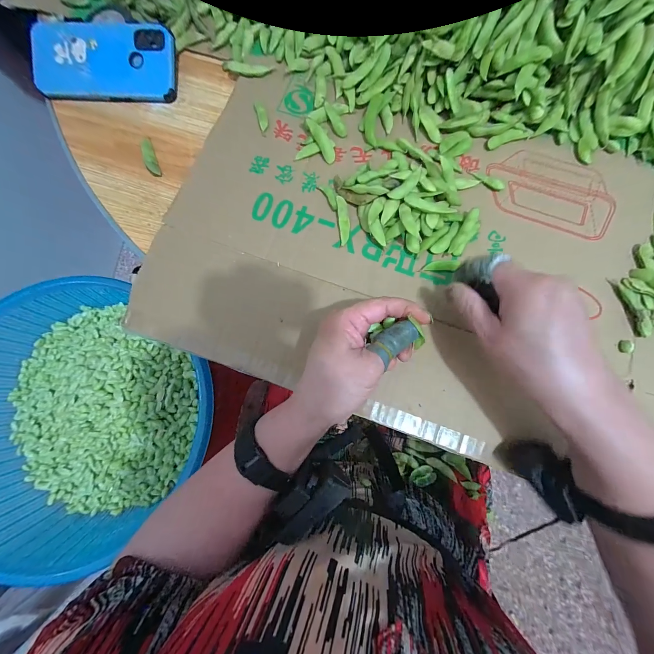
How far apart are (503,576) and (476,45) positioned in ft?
4.120

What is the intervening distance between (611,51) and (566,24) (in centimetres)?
5.5

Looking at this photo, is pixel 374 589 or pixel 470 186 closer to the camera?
pixel 374 589

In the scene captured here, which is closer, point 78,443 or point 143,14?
point 143,14

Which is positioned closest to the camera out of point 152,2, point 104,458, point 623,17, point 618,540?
point 618,540

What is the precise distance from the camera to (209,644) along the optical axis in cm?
15.9

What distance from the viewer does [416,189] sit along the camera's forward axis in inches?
11.66

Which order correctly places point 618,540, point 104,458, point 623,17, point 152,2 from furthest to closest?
point 104,458
point 152,2
point 623,17
point 618,540

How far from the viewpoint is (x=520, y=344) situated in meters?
0.193

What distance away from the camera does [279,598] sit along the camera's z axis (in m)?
0.182

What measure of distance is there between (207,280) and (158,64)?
26.7 cm

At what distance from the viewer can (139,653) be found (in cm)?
16.2

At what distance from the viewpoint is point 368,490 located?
36.6 centimetres

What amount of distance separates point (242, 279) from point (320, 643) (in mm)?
281

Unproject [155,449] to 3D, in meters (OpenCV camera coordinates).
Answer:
(-0.266, 0.190, 0.429)

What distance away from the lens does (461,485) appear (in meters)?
0.418

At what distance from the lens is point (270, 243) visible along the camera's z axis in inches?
11.73

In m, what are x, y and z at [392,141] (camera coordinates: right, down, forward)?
(0.073, -0.208, 0.310)

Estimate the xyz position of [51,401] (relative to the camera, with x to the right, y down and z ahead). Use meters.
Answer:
(-0.447, 0.120, 0.449)

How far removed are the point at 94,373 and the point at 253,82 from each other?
444mm

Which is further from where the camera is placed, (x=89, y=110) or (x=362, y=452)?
(x=362, y=452)

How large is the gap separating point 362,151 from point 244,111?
0.483 ft

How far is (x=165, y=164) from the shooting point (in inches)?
12.45
